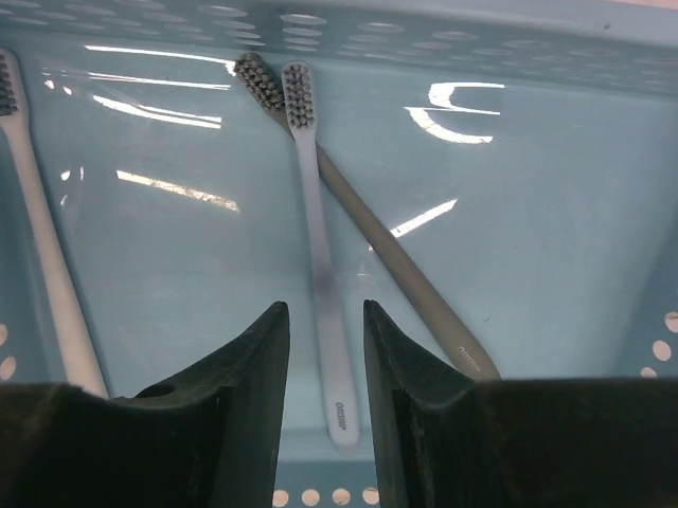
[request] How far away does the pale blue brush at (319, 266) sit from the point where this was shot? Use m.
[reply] The camera is 0.171 meters from the pale blue brush at (319, 266).
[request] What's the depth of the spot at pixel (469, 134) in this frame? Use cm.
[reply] 15.5 centimeters from the camera.
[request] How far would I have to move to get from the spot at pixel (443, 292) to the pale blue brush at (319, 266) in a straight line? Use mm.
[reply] Looks like 56 millimeters.
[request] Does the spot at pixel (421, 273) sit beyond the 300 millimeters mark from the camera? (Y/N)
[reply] N.
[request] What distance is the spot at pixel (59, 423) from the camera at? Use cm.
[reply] Depth: 3.4 centimeters.
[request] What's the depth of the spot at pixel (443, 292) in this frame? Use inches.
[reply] 7.1 inches from the camera.
